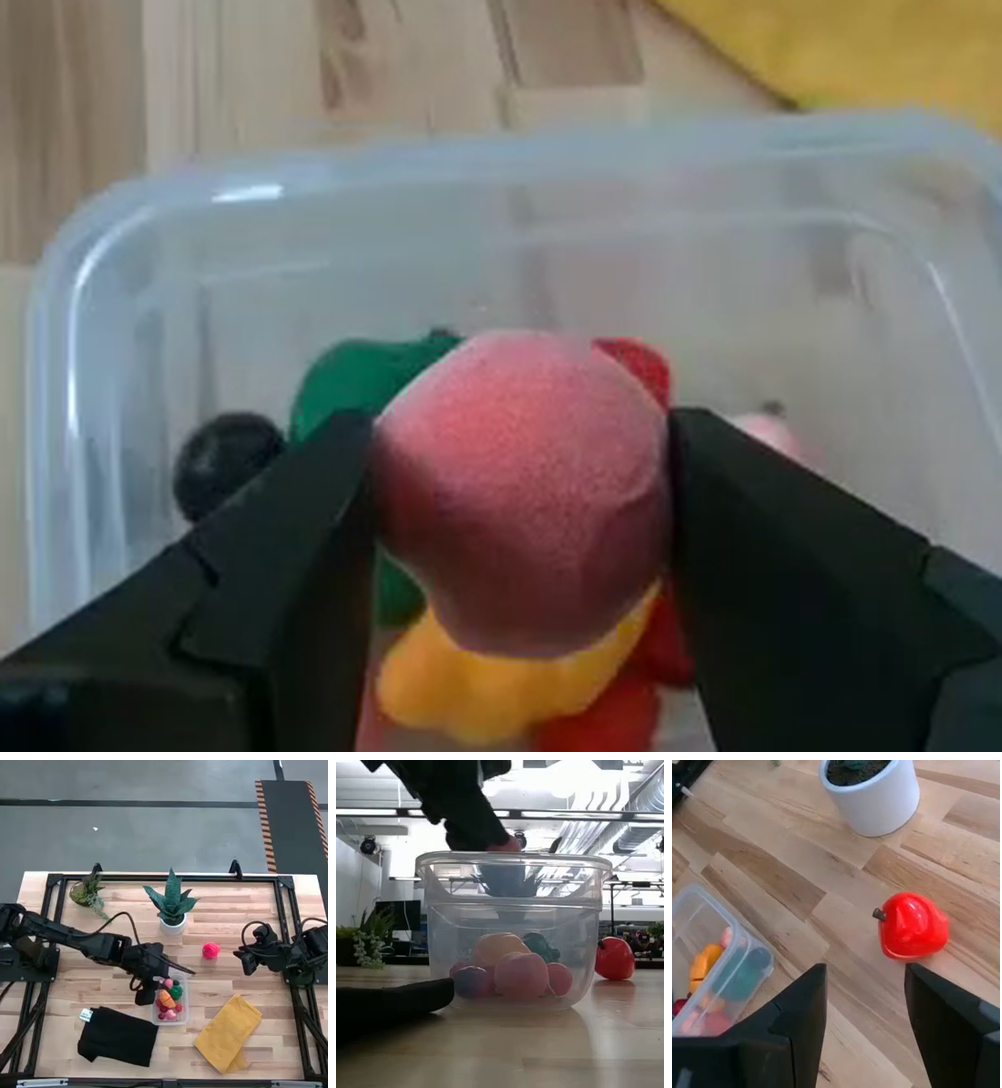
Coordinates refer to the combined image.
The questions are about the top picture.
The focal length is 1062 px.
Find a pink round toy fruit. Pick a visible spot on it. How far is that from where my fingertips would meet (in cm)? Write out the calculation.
Where the fingertips would meet: pixel (538, 465), depth ≈ 11.0 cm
Pink round toy fruit: pixel (520, 489), depth ≈ 9.4 cm
Forward = object depth − fingertip depth = 9.4 − 11.0 = -1.6 cm
Right of the fingertips ≈ -0.3 cm
Down from the fingertips ≈ -0.1 cm
Total distance = √(forward² + right² + down²) = √((-1.6)² + (-0.3)² + (-0.1)²) = 1.6 cm
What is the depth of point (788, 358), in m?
0.261
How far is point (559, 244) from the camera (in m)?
0.263
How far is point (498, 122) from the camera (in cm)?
27.4
